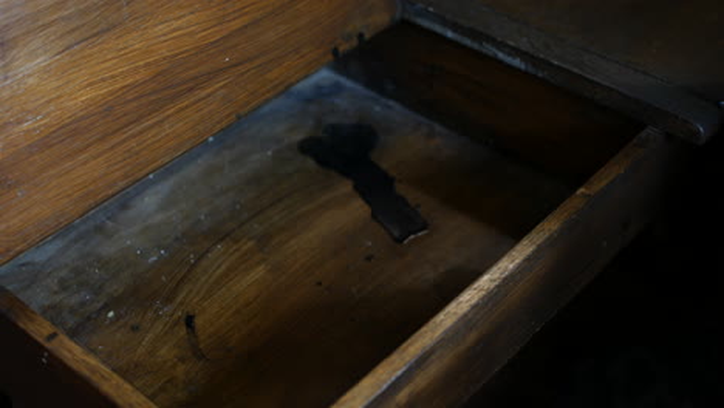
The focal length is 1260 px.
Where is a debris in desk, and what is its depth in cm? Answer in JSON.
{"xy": [365, 175], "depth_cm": 68.9}
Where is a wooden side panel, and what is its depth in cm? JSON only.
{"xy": [491, 101], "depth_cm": 68.3}
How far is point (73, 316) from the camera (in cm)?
61.2
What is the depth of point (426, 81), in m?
0.708
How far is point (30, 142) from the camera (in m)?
0.555
